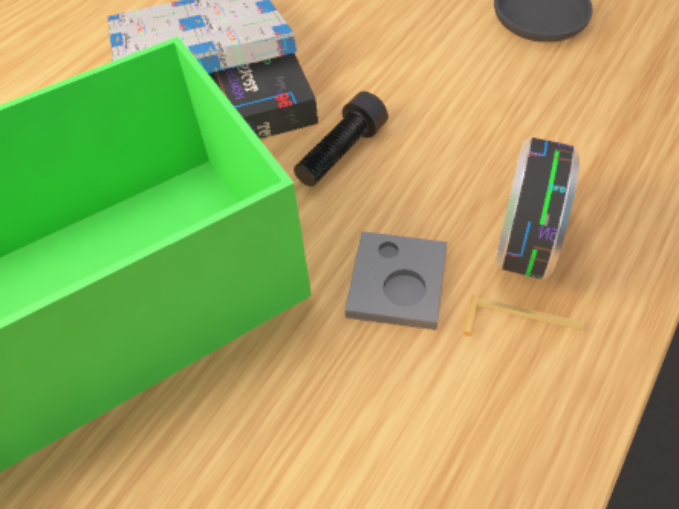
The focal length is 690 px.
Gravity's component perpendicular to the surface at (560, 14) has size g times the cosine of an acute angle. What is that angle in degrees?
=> 0
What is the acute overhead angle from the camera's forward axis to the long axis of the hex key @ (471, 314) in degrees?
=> 68
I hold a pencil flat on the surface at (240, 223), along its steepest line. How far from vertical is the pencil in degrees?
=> 0
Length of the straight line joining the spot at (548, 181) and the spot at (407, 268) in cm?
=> 10.8
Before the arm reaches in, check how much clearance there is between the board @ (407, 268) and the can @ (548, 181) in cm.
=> 3.2
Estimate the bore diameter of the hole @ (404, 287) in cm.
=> 2.7
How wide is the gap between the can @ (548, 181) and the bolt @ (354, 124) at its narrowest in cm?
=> 11.0
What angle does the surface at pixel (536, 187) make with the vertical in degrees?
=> 66
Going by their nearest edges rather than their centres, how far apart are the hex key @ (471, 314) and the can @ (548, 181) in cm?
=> 2.0
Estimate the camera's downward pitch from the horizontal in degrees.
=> 56
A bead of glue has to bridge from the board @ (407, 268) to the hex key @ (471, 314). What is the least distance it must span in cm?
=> 1.6
